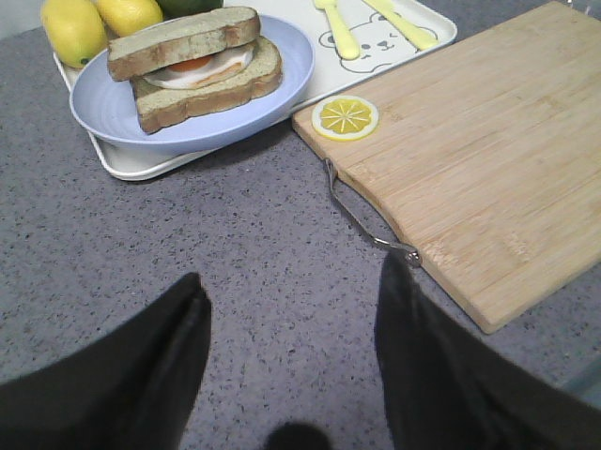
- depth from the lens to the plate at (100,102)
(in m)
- It's 0.443 meters away.
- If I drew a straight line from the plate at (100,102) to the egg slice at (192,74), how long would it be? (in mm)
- Approximately 101 millimeters.
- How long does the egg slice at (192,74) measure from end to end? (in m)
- Probably 0.093 meters.
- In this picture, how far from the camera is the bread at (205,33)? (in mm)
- Roughly 393 millimeters from the viewpoint.
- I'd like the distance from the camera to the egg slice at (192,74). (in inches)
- Approximately 16.3 inches.
